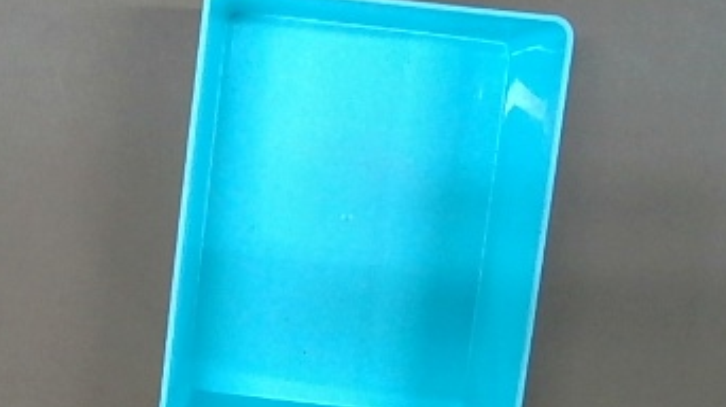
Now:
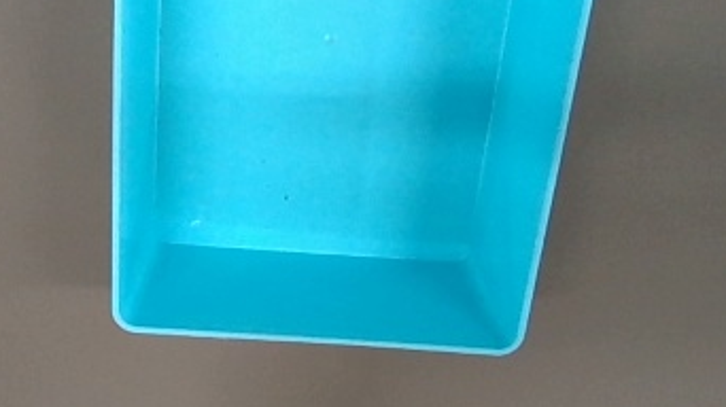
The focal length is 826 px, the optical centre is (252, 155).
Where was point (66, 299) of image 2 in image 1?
out of view
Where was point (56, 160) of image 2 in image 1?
[109, 310]
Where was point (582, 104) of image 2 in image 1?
[553, 282]
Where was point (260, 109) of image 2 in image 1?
[285, 274]
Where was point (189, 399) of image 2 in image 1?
out of view
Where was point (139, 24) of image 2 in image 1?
[196, 194]
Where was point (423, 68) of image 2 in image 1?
[421, 246]
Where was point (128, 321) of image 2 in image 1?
out of view
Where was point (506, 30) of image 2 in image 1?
[488, 217]
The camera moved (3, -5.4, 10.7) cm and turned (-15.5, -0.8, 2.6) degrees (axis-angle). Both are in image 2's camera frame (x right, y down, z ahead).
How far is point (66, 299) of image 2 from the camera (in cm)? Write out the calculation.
Same point in image 1: out of view, so can't triangulate
Estimated depth ≈ 59.0 cm
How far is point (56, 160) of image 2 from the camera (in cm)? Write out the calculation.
Same point in image 1: (109, 310)
Lens distortion: small
With the camera's turn undone = (109, 310) rotated by (15.5, 0.8, -2.6) degrees = (125, 91)
Disparity in x = 125 - 56 = 69 px
Pixels from centre = 125 - 252 = -127 px
Depth = (focal length * move right - pixels from centre * move ahead) / disparity = (826 * 3 - (-127) * 10.7) / 69 = (2478 - (-1358.9)) / 69 = 3836.9 / 69 = 55.6 cm
